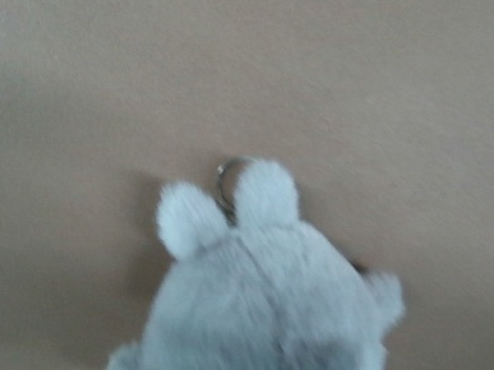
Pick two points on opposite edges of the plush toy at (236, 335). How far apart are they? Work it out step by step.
Physical size ~ 8.6 cm
Edge pixels: (145, 325), (384, 353)
Apparent size = sqrt((384 - 145)**2 + (353 - 325)**2) = 241 px
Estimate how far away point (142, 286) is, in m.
0.205
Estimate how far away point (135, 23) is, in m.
0.188
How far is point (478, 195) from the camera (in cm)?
22.6
